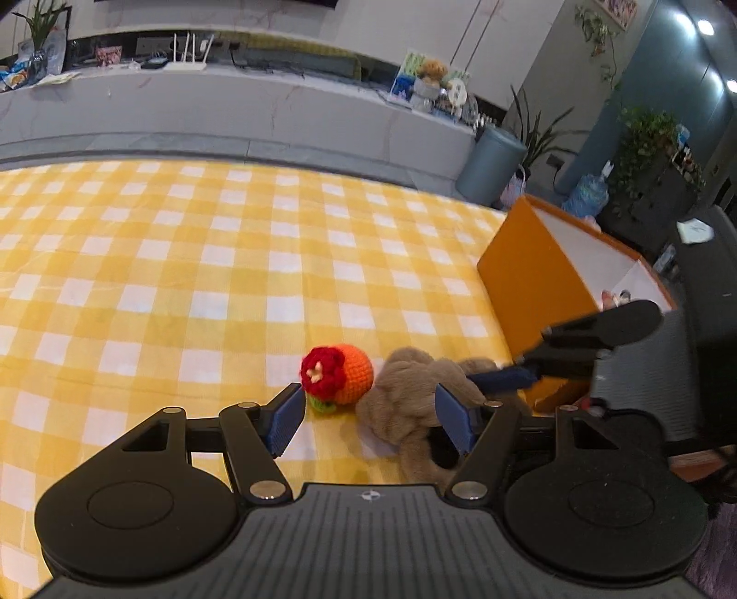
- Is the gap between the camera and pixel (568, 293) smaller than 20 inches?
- Yes.
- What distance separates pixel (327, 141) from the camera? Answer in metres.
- Approx. 1.464 metres.
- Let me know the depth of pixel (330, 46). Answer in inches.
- Approx. 51.4 inches.
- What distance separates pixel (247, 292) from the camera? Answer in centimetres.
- Approx. 27.2 centimetres.
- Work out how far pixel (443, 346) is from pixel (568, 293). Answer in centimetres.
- Approx. 12.5 centimetres.
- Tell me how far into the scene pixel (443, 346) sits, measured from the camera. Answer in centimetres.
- Approx. 30.7 centimetres.
